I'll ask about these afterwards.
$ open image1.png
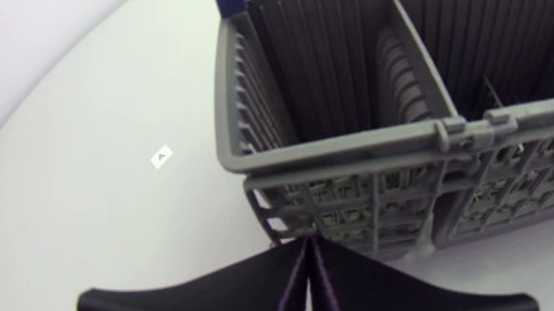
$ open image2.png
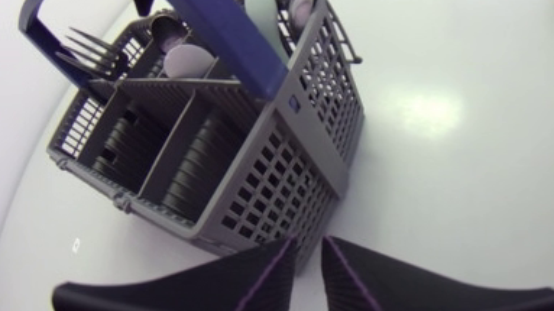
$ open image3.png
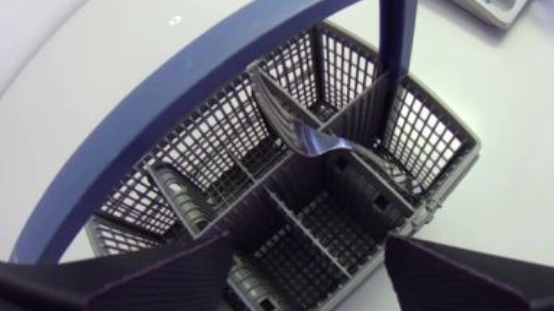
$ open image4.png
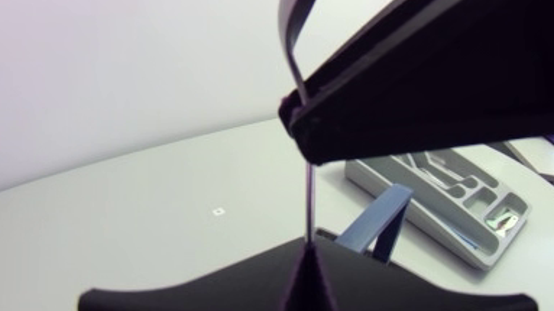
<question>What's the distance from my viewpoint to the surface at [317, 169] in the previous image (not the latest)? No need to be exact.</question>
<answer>~238 mm</answer>
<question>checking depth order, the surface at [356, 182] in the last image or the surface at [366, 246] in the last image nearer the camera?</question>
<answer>The surface at [366, 246] in the last image</answer>
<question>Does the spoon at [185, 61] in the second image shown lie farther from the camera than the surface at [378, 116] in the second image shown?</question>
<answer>Nope</answer>
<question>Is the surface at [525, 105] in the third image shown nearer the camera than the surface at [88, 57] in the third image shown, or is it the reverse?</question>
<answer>The surface at [525, 105] in the third image shown</answer>
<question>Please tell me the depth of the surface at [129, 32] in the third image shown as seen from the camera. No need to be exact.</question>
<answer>~437 mm</answer>
